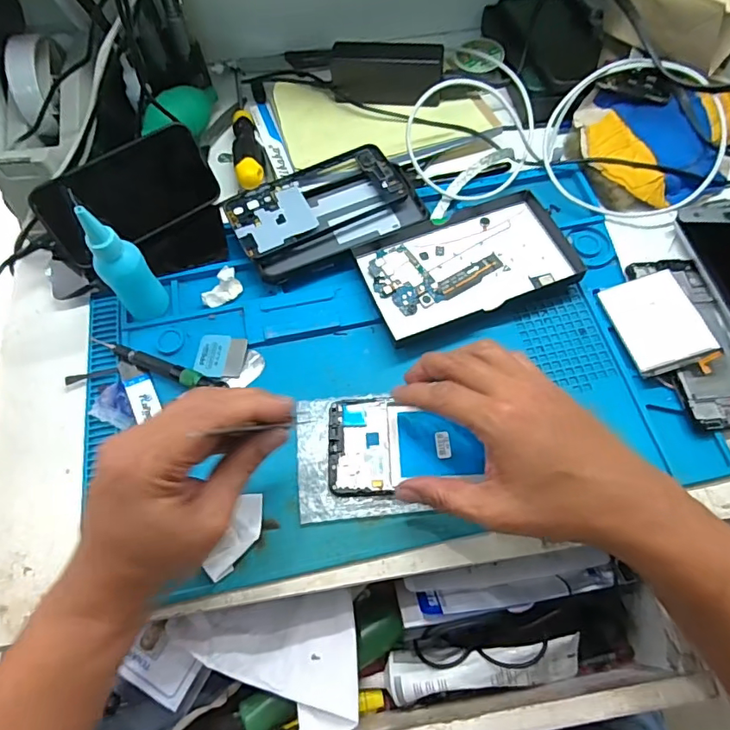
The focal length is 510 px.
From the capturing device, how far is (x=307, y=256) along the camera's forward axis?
1.493ft

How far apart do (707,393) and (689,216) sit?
16.3 centimetres

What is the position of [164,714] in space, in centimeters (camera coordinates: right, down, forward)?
(-14.7, 25.7, 37.4)

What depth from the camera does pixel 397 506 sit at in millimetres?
371

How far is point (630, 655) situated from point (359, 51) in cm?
61.8

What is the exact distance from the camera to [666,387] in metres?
0.403

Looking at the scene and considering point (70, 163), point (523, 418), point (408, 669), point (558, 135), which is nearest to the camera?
point (523, 418)

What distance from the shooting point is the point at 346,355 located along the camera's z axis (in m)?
0.432

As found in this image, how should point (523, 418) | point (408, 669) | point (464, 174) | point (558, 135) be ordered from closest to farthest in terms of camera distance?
point (523, 418)
point (408, 669)
point (464, 174)
point (558, 135)

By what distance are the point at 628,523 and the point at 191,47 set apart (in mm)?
595

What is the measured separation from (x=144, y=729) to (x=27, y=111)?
0.518 metres

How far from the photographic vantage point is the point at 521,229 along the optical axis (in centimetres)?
47.1

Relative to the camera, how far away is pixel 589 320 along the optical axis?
1.437 ft

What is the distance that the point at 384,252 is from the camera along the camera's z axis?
45.8 centimetres

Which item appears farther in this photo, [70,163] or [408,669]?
[70,163]

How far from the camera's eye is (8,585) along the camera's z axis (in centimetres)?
35.8

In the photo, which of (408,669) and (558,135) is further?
(558,135)

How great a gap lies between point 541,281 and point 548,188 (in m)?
0.118

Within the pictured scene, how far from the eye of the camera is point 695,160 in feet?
1.623

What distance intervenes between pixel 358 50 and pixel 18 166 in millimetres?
342

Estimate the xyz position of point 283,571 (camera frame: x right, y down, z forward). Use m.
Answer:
(-0.057, 0.144, 0.354)

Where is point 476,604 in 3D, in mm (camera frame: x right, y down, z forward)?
(83, 178, 377)

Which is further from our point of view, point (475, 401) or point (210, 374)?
point (210, 374)
